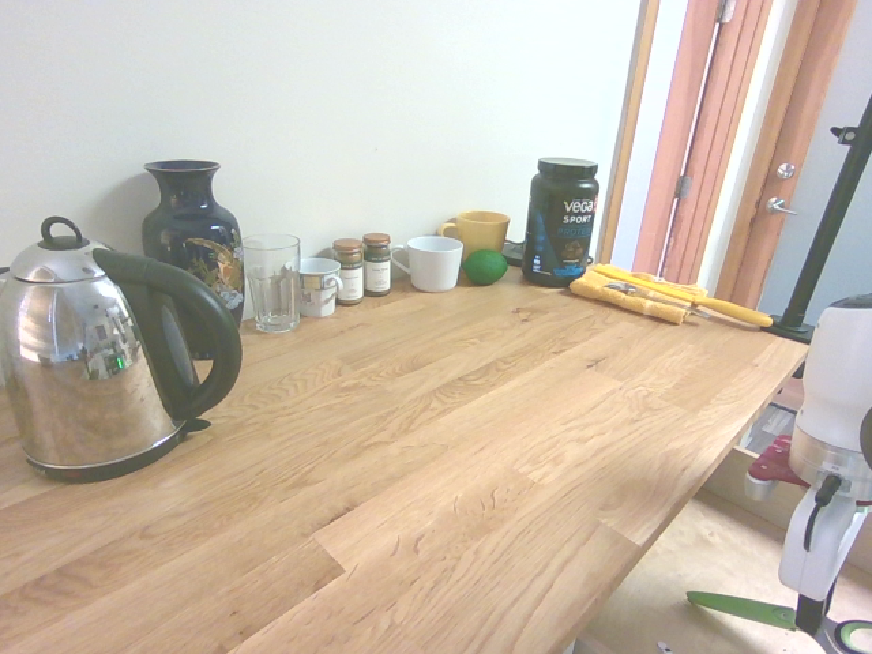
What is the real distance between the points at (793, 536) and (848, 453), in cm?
8.8
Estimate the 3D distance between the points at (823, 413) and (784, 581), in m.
0.152
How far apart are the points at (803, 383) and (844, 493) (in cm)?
10.0
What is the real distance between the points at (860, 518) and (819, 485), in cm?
8.8
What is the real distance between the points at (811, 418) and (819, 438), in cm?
1.8
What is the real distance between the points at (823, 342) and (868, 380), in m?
0.045
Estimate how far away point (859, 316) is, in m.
0.439
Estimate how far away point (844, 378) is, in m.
0.448
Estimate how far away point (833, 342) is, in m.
0.454
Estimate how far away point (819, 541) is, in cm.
44.2
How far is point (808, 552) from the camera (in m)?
0.446
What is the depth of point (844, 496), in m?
0.466
